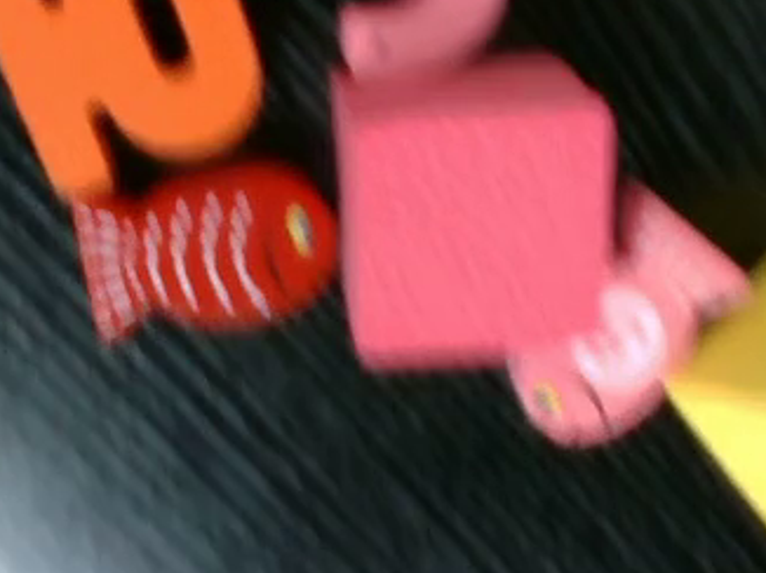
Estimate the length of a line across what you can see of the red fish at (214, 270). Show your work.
Physical size ≈ 2.4 cm
Edges: (194, 175), (227, 329)
Apparent size = √((227 - 194)² + (329 - 175)²) = 157 px
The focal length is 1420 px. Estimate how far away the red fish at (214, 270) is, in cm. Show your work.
Distance from the camera = focal length · physical size / apparent size = 1420 · 2.4 / 157 = 21.7 cm
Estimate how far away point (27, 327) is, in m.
0.22
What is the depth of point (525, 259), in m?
0.21
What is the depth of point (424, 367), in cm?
23.2
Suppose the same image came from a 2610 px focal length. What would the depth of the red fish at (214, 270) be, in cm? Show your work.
Distance from the camera = focal length · physical size / apparent size = 2610 · 2.4 / 157 = 39.9 cm
